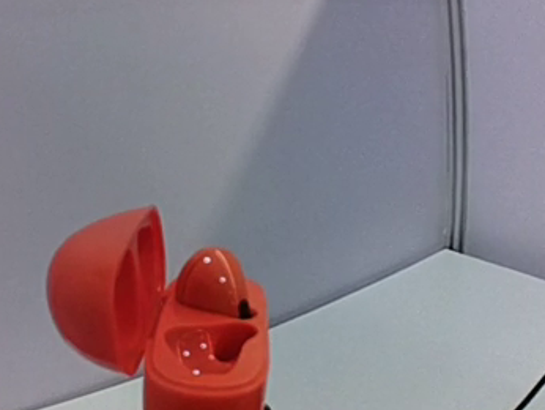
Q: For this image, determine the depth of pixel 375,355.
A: 717mm.
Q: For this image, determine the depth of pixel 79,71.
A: 560mm.
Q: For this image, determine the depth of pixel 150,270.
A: 98mm.
